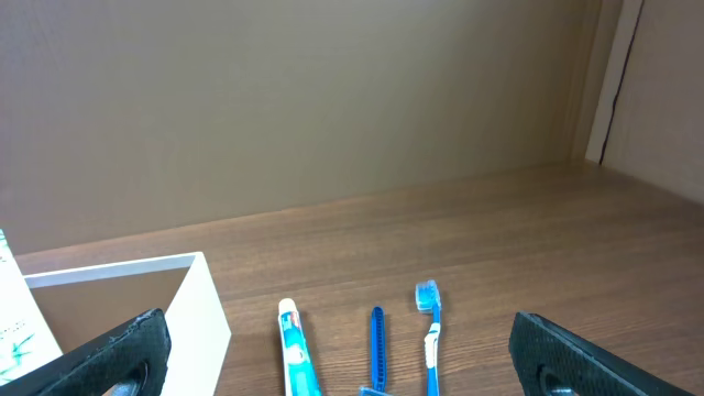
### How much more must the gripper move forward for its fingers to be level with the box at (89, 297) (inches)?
The box at (89, 297): 7.2 in.

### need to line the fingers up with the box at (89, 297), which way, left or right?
Looks like left.

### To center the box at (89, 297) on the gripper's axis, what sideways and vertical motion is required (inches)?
It's 9.4 in to the left and 5.8 in down.

